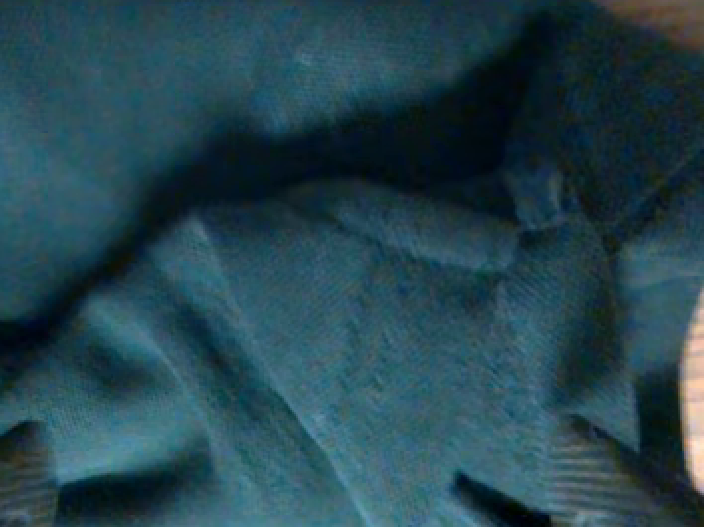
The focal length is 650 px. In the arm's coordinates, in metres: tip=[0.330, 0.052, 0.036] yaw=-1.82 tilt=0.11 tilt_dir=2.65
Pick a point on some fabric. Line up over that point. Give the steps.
Fabric: at (287, 233)
Spot straight below the gripper: (302, 313)
Gap right in the image ≈ -0.003 m
Gap up in the image ≈ 0.015 m
Image right, in the arm's axes = (cos(yaw), sin(yaw)) = (cos(-1.82), sin(-1.82)) = (-0.247, -0.969)
Image up, in the arm's axes = (-sin(yaw), cos(yaw)) = (0.969, -0.247)
Move = gap right · image right + gap up · image up = -0.003 · (-0.247, -0.969) + 0.015 · (0.969, -0.247) = (0.015, -0.001) m
New position = tip + move = (0.330, 0.052) + (0.015, -0.001) = (0.345, 0.051) m
Length of the move = √(0.015² + (-0.001)²) = 0.015 m
Lined up already (within 0.02 m)? 0.015 < 0.02, so yes
